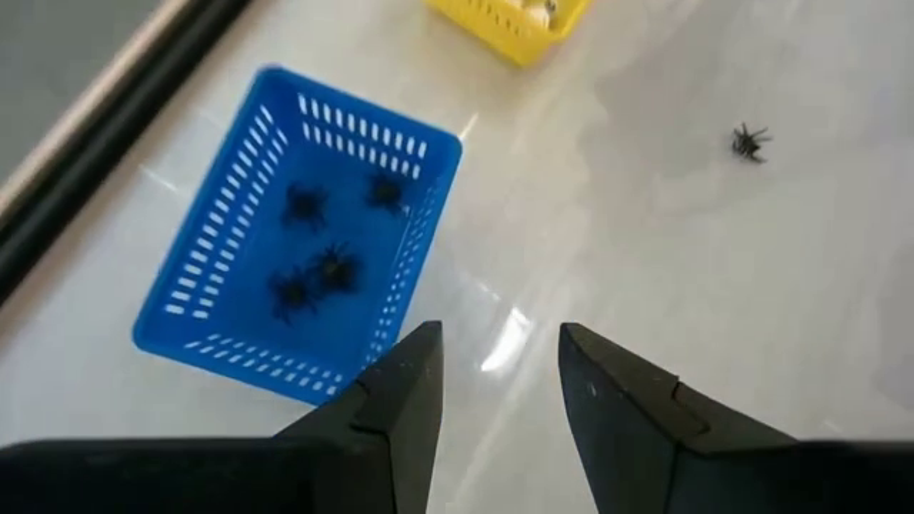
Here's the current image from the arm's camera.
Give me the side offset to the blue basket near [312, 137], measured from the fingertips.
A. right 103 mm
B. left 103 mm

B

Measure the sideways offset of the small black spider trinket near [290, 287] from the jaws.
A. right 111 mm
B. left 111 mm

B

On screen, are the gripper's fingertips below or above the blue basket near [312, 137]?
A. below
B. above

A

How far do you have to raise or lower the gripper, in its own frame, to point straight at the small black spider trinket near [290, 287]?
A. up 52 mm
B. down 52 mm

B

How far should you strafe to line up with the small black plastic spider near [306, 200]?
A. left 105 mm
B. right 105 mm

A

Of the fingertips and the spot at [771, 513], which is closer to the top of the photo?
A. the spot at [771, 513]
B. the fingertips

B

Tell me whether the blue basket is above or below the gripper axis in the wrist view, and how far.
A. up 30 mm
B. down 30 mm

A

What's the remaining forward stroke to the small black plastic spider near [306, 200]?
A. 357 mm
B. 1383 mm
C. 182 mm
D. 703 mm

C

